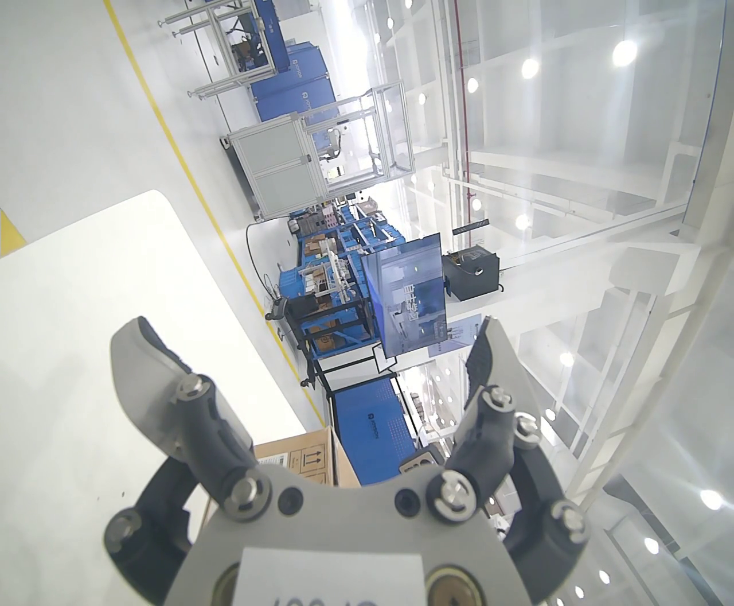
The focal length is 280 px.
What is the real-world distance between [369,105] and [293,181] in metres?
1.398

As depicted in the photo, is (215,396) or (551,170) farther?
(551,170)

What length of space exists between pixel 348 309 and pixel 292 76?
140.44 inches

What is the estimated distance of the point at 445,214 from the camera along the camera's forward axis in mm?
5660

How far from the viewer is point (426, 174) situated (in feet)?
18.736

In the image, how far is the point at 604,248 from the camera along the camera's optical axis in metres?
3.925

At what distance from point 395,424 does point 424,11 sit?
6.322 m

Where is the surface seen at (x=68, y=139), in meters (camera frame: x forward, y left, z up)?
(0.992, 1.132, 0.674)

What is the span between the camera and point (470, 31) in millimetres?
4019

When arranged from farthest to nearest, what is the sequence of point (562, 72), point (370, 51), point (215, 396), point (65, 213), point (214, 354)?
1. point (370, 51)
2. point (562, 72)
3. point (65, 213)
4. point (214, 354)
5. point (215, 396)

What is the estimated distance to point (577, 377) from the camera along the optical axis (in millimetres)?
4346

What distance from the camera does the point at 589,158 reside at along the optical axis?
382.7 cm

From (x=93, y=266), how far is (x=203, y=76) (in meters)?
3.704

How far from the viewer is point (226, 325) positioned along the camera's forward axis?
19.87 inches

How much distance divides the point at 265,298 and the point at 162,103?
1.731m

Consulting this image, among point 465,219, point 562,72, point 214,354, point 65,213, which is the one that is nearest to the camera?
point 214,354

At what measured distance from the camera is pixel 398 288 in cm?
290.4

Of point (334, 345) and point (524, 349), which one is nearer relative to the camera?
point (334, 345)

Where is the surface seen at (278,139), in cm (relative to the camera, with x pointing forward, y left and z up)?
(295.2, 79.3, 184.6)

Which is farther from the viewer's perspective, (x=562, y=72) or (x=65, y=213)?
(x=562, y=72)

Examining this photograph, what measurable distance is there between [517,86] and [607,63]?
3.923ft

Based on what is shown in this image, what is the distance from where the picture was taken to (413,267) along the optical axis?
2.813 m

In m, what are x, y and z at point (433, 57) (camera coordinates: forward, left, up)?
(4.437, -1.413, 4.253)
